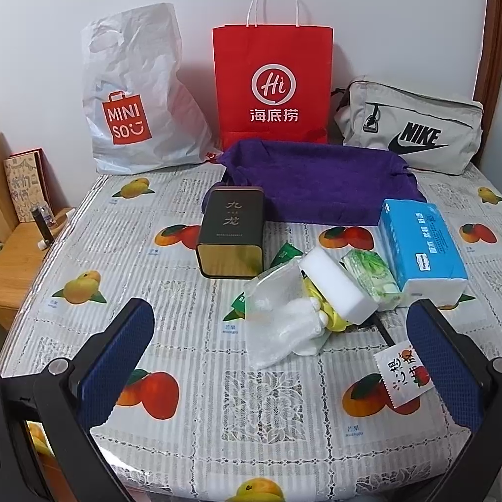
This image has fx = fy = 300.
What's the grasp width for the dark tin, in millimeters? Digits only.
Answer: 78
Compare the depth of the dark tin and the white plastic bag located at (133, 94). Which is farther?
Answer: white plastic bag
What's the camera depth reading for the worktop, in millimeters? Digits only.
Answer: 203
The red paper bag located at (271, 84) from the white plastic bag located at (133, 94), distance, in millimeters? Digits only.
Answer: 259
